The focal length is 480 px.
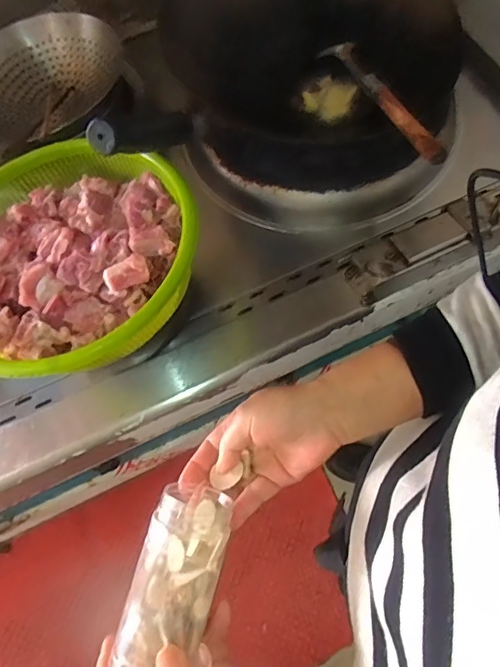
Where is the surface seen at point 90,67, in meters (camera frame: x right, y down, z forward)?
(-0.271, -0.457, 0.790)

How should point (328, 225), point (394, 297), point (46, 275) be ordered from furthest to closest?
point (328, 225)
point (394, 297)
point (46, 275)

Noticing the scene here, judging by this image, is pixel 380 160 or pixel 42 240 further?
pixel 380 160

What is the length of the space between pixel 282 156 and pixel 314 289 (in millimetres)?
200

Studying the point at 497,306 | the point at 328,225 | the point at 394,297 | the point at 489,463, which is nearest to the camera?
the point at 489,463

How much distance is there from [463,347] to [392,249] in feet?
0.953

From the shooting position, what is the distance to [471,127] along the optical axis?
0.762 m

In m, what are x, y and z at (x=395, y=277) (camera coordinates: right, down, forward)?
(0.193, -0.076, 0.610)

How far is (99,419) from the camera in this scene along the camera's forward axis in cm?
68.2

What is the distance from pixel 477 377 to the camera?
347 millimetres

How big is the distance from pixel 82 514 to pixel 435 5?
56.03 inches

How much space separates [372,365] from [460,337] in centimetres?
7.0

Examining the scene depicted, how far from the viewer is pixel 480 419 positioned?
22.9 centimetres

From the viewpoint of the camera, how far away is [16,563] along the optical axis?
4.630 feet

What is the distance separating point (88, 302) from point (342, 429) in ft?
1.016

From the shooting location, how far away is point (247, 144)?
657mm

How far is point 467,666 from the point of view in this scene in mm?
200

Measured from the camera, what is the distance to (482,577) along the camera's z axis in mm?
204

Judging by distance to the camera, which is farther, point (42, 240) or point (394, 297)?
point (394, 297)

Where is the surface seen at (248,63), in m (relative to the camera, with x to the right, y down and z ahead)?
(-0.002, -0.437, 0.723)

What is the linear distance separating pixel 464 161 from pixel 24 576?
1484mm

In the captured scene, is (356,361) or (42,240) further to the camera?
(42,240)

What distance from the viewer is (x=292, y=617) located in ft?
4.210
